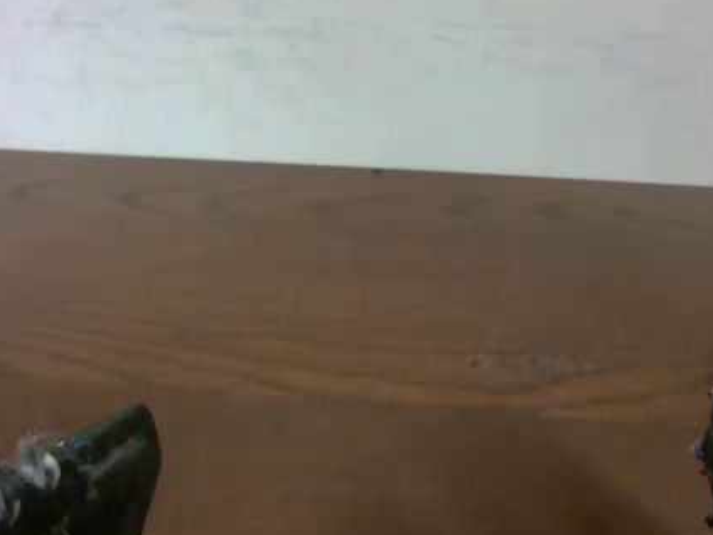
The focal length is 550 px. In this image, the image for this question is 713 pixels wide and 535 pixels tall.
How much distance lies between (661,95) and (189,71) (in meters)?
0.495

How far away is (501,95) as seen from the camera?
1.820ft

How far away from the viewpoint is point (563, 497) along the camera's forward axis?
26.7 cm

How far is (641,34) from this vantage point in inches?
19.69

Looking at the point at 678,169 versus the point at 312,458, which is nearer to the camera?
the point at 312,458

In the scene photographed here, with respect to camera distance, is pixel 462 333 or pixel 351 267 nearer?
pixel 462 333

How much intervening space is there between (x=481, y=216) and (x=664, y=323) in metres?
0.198

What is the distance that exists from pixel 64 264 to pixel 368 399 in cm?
29.2

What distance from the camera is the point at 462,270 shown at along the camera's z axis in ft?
1.450

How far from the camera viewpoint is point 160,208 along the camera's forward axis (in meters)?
0.553

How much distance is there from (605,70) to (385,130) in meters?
0.236

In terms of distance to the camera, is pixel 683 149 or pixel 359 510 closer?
pixel 359 510

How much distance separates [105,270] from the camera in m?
0.462

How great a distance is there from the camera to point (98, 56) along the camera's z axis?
613 millimetres

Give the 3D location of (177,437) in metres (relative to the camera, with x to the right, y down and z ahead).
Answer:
(-0.097, 0.094, 0.315)

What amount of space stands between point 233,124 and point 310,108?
0.301ft

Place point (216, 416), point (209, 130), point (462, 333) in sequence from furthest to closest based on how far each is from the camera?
point (209, 130) > point (462, 333) > point (216, 416)

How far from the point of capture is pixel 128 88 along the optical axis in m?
0.626

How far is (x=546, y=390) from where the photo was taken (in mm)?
328

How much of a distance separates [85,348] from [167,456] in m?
0.120

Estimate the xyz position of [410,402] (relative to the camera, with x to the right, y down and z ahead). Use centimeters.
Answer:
(3.3, 8.1, 32.7)

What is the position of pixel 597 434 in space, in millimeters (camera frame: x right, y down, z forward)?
(137, 95, 297)

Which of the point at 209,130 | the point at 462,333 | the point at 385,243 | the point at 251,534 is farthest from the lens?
the point at 209,130
